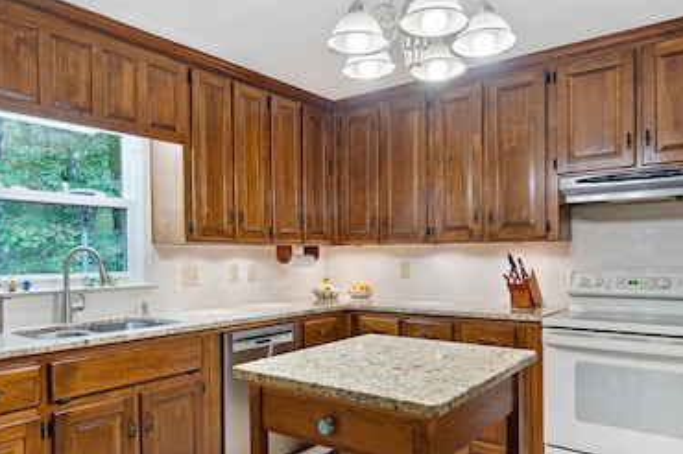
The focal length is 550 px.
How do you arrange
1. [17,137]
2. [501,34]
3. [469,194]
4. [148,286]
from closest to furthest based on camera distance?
[501,34] → [17,137] → [148,286] → [469,194]

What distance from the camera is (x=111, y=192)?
10.1 feet

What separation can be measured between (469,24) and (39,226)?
7.36ft

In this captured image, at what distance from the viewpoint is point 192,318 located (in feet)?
9.65

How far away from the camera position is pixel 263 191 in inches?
143

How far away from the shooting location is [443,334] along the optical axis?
11.0 feet

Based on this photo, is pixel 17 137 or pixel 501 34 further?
pixel 17 137

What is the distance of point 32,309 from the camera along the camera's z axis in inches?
98.8

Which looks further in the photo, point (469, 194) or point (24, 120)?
point (469, 194)

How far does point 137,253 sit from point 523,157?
94.8 inches

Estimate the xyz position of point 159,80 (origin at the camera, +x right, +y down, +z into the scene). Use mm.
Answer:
(-995, -793, 2917)

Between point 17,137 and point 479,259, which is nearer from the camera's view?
point 17,137

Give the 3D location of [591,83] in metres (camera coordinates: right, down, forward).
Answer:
(1.38, -0.79, 3.31)

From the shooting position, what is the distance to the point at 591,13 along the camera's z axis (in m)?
2.89

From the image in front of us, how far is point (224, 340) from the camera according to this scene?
2.82 meters

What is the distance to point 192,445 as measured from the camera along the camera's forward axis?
263 centimetres

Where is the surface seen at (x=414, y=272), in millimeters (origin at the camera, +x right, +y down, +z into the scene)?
(538, 357, 4287)

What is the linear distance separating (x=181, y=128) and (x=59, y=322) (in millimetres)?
1243

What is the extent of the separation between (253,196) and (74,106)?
132 cm

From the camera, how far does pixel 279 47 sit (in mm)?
3096

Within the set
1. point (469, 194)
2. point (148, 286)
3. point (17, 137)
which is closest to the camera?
point (17, 137)

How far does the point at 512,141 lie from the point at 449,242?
75 cm

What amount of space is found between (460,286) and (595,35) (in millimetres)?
1777
